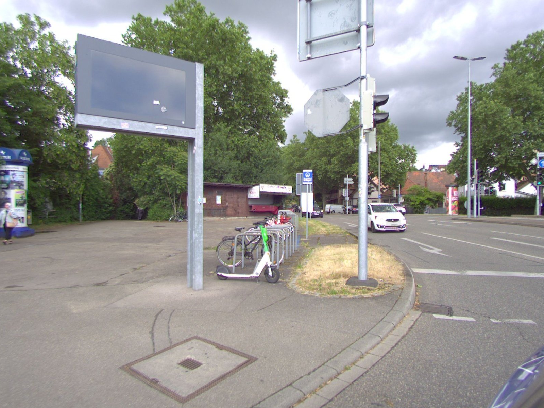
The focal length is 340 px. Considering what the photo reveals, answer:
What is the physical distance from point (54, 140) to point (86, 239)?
30.2ft

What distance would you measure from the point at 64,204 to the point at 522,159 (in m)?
44.9

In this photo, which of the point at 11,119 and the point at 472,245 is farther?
the point at 11,119

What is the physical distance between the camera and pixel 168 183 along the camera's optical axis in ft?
80.3

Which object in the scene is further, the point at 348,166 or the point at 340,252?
the point at 348,166

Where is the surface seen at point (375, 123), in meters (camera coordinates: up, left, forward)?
(1.43, -1.92, 6.31)

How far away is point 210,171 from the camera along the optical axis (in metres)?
27.9

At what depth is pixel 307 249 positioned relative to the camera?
38.8ft

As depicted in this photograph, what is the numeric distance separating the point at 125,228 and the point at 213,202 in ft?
26.5

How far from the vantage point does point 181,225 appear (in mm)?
21254

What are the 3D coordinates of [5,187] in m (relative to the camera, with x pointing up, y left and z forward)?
(0.76, 12.48, 15.33)

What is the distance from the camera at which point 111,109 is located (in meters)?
4.93

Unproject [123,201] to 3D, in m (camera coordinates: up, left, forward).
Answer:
(0.23, 15.16, 33.74)

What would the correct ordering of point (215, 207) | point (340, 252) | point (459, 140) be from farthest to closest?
point (459, 140), point (215, 207), point (340, 252)

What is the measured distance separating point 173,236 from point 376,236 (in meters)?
9.31

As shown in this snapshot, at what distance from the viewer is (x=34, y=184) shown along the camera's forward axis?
2075 centimetres

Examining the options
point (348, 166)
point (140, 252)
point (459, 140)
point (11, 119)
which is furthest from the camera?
point (348, 166)

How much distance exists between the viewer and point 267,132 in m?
34.3

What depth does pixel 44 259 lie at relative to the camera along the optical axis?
8879mm

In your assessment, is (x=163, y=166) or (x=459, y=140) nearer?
(x=163, y=166)

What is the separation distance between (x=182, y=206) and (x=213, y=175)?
4514mm

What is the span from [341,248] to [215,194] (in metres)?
17.3

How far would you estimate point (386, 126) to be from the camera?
58.5m
